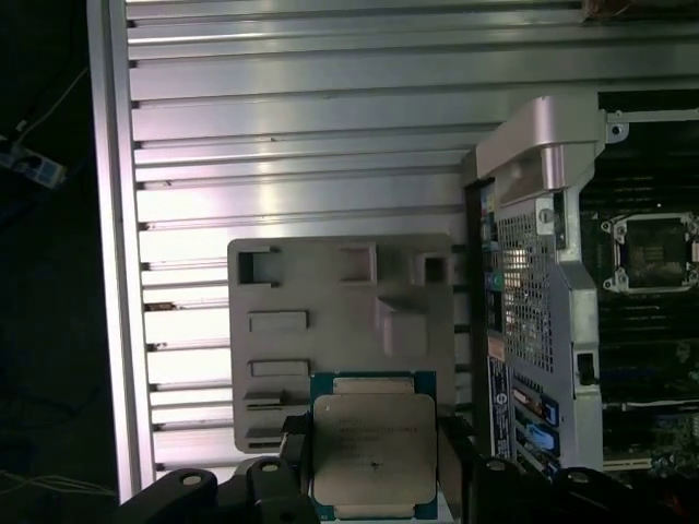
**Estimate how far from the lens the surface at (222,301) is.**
~0.423 m

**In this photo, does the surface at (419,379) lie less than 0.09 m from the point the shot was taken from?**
Nope

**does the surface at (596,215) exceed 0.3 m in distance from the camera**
Yep

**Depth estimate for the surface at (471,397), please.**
~0.430 m

